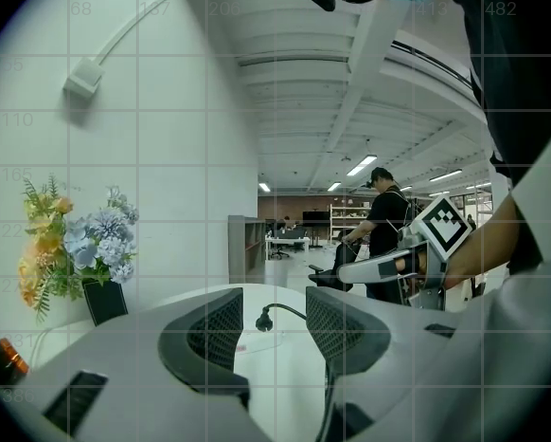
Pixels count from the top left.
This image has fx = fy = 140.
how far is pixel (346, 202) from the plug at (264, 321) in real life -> 4.78 m.
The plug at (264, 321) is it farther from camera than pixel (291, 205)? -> No.
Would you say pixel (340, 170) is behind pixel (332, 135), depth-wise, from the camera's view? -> Yes.
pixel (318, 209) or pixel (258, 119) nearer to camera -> Pixel (258, 119).
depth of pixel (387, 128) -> 2.03 m.
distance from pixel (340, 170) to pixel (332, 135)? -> 1.82 m.
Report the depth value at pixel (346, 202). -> 4.36 m.
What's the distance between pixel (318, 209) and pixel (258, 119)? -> 3.17 m.
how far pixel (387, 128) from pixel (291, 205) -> 3.28 m.
